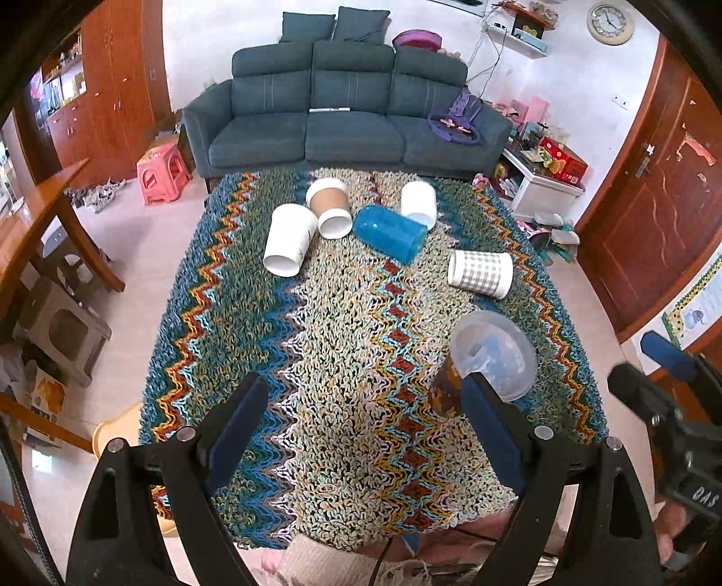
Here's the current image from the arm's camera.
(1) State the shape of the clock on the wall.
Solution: The wall clock is round.
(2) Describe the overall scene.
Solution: A living room is seen from above a table covered with a patterned cloth, with several cups and a clear-topped container on it. Behind the table are a sofa, wooden furniture and a reddish-brown door. Dark gripper parts reach in from the bottom and right edges.
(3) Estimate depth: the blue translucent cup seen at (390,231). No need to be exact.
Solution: 15 inches
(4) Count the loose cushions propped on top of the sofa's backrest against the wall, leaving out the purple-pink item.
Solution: There are two cushions.
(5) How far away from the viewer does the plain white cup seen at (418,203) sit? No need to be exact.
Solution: 17 inches
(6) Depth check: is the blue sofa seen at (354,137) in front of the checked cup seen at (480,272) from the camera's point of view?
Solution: no
